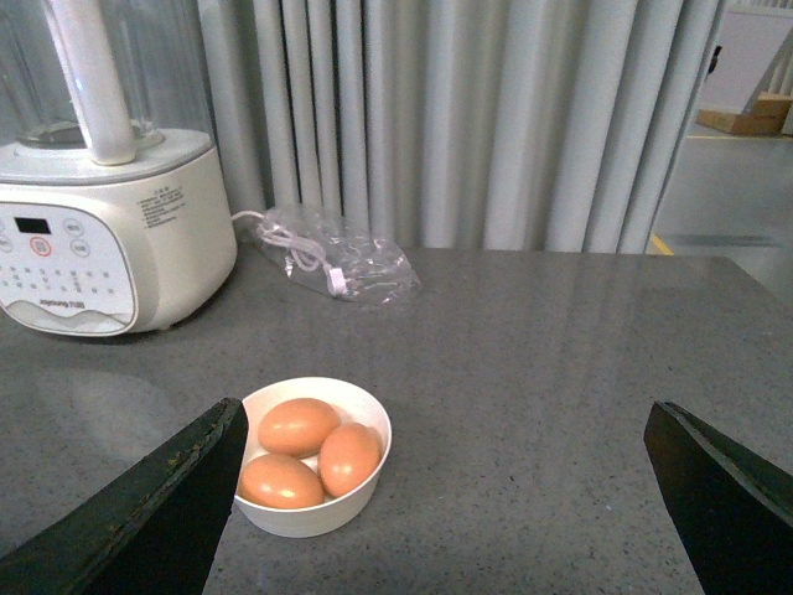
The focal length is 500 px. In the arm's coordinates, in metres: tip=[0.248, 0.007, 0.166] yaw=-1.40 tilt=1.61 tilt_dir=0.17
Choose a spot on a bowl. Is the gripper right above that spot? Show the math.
Bowl: at (310, 517)
Going straight down, the gripper lands: below the image
Offset right in the image ≈ -0.064 m
Offset up in the image ≈ 0.122 m
Image right, in the arm's axes = (cos(yaw), sin(yaw)) = (cos(-1.40), sin(-1.40)) = (0.170, -0.985)
Image up, in the arm's axes = (-sin(yaw), cos(yaw)) = (0.985, 0.170)
Move = offset right · image right + offset up · image up = -0.064 · (0.170, -0.985) + 0.122 · (0.985, 0.170) = (0.109, 0.084) m
Goal = tip + move = (0.248, 0.007) + (0.109, 0.084) = (0.357, 0.091) m
Distance to move = √(0.109² + 0.084²) = 0.138 m
Lined up (within 0.02 m)? 0.138 ≥ 0.02, so no
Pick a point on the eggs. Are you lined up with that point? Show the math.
Eggs: at (297, 424)
Going straight down, the gripper lands: below the image
Offset right in the image ≈ -0.082 m
Offset up in the image ≈ 0.193 m
Image right, in the arm's axes = (cos(yaw), sin(yaw)) = (cos(-1.40), sin(-1.40)) = (0.170, -0.985)
Image up, in the arm's axes = (-sin(yaw), cos(yaw)) = (0.985, 0.170)
Move = offset right · image right + offset up · image up = -0.082 · (0.170, -0.985) + 0.193 · (0.985, 0.170) = (0.176, 0.114) m
Goal = tip + move = (0.248, 0.007) + (0.176, 0.114) = (0.424, 0.121) m
Distance to move = √(0.176² + 0.114²) = 0.210 m
Lined up (within 0.02 m)? 0.210 ≥ 0.02, so no
